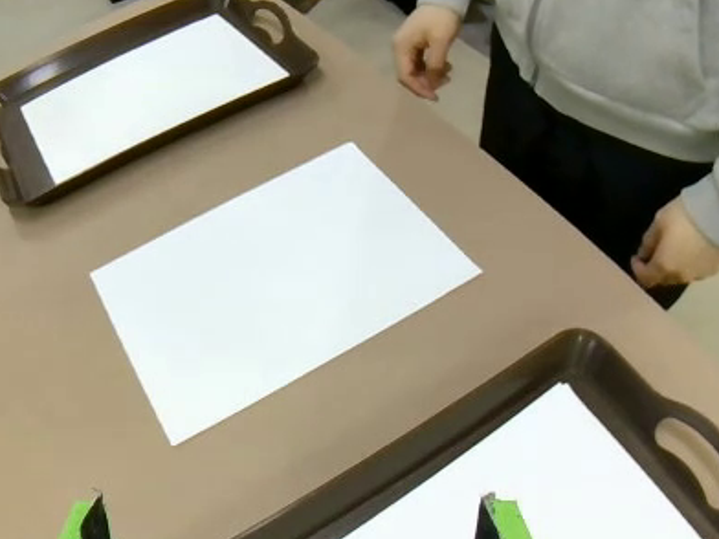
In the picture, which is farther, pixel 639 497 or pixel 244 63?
pixel 244 63

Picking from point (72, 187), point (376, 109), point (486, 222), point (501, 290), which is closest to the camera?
point (501, 290)

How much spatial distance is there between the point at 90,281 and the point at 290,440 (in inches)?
10.18

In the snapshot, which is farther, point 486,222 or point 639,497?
point 486,222

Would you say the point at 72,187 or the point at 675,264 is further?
the point at 72,187

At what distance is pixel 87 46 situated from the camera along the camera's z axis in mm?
826

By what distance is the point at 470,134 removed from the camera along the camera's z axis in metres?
2.028

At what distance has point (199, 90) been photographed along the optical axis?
29.72 inches

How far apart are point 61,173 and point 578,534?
62.7 centimetres

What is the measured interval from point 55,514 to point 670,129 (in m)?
0.652

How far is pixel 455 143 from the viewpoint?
2.205ft

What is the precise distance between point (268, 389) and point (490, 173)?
306mm

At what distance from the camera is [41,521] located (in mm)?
441

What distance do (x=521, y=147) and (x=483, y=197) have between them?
0.202m

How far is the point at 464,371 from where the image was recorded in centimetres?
50.7

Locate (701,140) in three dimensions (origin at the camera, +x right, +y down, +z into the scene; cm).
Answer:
(35.1, -13.6, 60.9)

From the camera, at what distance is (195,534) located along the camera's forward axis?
43.4 centimetres

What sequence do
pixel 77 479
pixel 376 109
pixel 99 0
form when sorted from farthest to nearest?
pixel 99 0 → pixel 376 109 → pixel 77 479

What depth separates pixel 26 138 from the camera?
73.5 centimetres

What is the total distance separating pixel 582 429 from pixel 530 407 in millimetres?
43

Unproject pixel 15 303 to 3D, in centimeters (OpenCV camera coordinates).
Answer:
(-33.0, 2.9, 57.7)

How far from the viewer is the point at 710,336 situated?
4.959ft

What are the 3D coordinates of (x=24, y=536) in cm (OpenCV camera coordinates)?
(-25.5, 20.4, 43.2)
